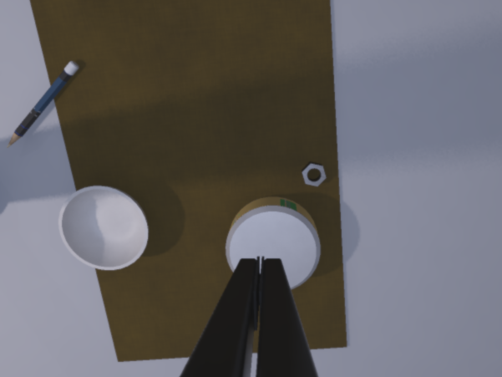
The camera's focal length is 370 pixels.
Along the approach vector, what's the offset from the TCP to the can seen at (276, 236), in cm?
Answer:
Approximately 16.9 cm.
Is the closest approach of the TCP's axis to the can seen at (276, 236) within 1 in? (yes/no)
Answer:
no
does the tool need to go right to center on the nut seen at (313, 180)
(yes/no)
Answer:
yes
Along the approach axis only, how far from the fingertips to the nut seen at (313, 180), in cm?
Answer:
The nut seen at (313, 180): 19.9 cm.
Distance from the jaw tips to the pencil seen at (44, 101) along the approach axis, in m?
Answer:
The pencil seen at (44, 101): 0.200 m.
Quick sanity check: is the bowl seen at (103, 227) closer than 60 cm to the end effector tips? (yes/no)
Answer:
yes
